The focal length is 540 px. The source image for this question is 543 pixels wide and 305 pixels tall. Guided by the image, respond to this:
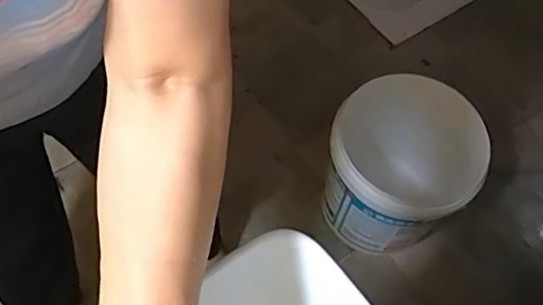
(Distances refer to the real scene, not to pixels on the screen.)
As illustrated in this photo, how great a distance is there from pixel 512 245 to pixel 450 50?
0.638 meters

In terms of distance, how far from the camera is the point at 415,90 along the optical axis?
1240 millimetres

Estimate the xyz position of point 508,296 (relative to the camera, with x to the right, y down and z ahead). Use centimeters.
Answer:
(57.3, 34.9, 130.6)

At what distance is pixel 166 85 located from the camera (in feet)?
1.073

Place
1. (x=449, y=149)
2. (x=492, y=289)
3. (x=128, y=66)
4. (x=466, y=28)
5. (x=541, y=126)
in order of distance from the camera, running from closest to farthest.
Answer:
(x=128, y=66)
(x=449, y=149)
(x=492, y=289)
(x=541, y=126)
(x=466, y=28)

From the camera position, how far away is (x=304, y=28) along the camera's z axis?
5.323 ft

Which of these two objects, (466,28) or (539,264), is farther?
(466,28)

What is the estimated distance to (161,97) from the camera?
0.325 metres

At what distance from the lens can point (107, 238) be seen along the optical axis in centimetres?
33.8

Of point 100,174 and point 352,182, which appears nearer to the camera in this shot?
point 100,174

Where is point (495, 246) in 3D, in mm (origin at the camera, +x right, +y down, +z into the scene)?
(573, 241, 1385)

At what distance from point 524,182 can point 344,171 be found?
2.149 ft

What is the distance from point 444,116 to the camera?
119.5cm

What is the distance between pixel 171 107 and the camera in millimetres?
324

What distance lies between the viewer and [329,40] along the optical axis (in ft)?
5.302

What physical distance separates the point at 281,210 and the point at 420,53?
2.222 ft

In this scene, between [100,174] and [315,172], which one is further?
[315,172]

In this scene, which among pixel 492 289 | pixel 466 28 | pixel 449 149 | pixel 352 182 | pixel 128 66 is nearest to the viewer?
pixel 128 66

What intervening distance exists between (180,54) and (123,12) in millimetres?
39

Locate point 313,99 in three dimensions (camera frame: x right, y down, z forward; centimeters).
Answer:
(11.8, -14.8, 151.3)

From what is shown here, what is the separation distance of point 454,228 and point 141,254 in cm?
122.5

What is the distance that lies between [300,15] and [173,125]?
4.525 ft

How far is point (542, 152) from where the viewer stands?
1.526 meters
